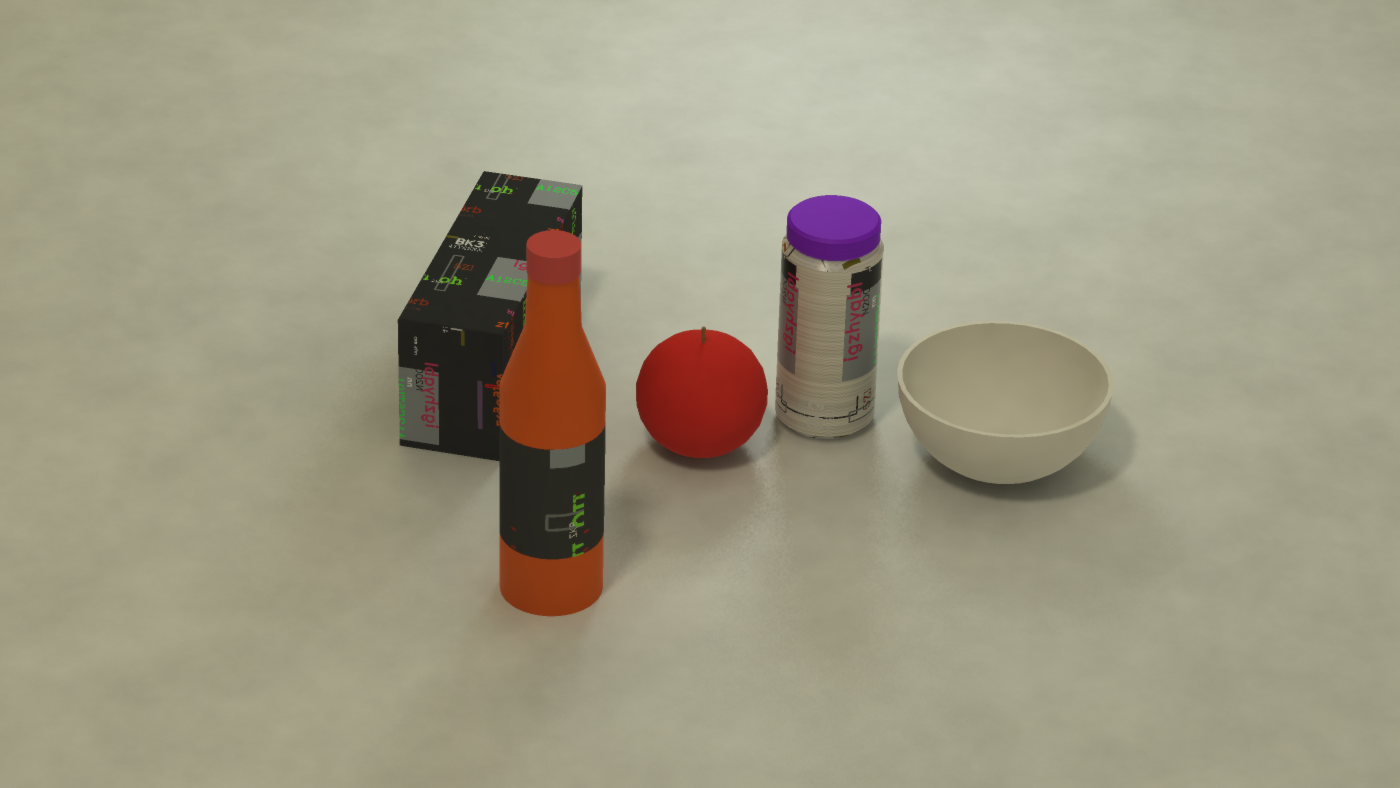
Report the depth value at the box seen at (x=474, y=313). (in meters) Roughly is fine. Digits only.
2.5
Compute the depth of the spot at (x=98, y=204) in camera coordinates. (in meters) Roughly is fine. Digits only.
2.8
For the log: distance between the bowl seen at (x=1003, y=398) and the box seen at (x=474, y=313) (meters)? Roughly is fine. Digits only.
0.3
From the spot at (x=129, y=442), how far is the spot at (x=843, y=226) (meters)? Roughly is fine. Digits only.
0.5
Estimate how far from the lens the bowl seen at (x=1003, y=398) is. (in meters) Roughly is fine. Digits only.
2.6
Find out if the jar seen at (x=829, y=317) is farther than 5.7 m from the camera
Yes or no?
No
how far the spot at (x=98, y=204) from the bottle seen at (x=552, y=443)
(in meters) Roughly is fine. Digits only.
0.6
